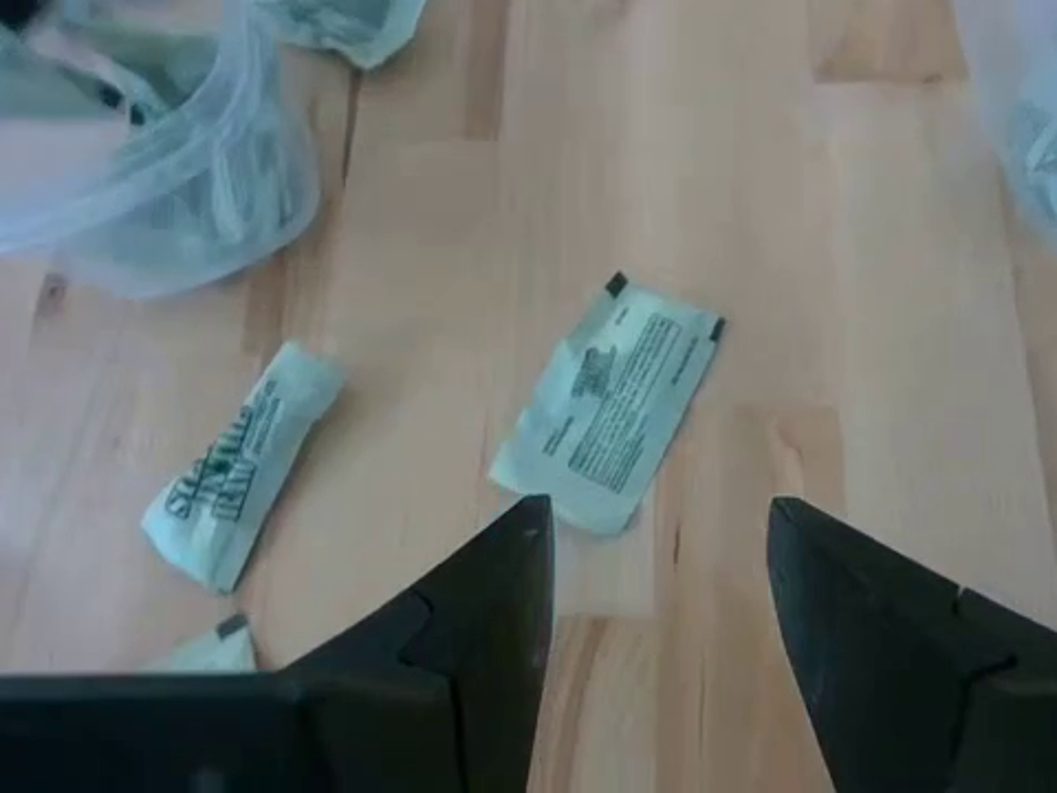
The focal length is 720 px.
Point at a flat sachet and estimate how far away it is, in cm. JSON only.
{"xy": [613, 402], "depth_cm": 17.0}
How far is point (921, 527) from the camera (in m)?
0.158
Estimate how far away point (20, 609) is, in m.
0.174
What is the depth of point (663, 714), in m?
0.152
